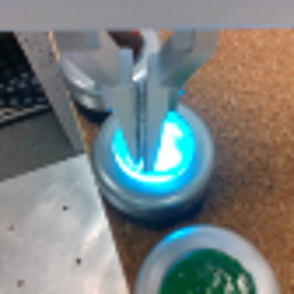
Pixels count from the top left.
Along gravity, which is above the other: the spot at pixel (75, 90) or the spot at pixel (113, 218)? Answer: spot at pixel (75, 90)
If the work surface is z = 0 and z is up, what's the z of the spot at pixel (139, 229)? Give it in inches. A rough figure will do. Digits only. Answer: 0
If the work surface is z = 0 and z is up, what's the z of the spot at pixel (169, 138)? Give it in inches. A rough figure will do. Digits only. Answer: 2
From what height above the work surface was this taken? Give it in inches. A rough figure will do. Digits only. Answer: 9
